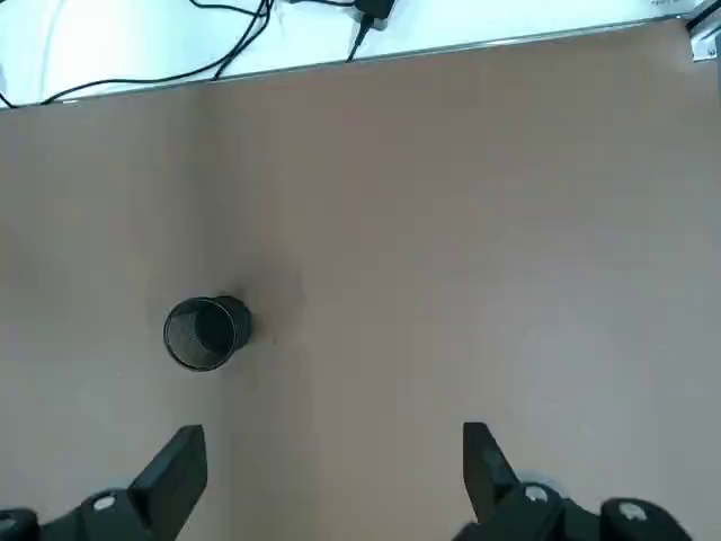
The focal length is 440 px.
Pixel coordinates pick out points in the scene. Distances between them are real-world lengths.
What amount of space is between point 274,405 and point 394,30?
0.565 metres

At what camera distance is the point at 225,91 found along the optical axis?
62.1 centimetres

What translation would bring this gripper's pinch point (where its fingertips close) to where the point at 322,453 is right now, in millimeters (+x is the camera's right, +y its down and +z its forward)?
(-47, 203, 462)

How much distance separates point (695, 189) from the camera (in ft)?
1.997

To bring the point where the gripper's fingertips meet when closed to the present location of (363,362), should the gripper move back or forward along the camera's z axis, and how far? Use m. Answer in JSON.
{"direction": "forward", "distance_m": 0.463}

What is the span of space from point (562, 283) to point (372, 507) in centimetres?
41.7

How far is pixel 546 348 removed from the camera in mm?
615

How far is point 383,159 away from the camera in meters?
0.618

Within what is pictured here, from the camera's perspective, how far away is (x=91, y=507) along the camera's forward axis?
9.4 centimetres

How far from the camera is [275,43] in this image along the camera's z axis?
62.9 cm

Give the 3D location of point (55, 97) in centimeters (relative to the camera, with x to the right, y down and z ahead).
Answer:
(-44.5, -25.4, 62.9)

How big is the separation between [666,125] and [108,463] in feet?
3.036

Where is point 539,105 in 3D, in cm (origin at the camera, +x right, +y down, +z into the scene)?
(25.0, -23.6, 61.2)

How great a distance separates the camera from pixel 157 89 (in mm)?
623

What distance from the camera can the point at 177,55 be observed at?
24.76 inches

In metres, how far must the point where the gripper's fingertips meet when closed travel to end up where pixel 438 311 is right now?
0.476

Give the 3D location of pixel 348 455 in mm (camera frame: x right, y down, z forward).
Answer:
(-19, 260, 617)

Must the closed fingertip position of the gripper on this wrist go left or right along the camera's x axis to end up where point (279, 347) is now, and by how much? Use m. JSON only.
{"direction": "left", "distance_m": 0.108}

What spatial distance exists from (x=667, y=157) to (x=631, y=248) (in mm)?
138

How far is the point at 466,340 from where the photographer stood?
61.7 cm

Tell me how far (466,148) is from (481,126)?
3.7 centimetres

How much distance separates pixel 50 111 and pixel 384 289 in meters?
0.546
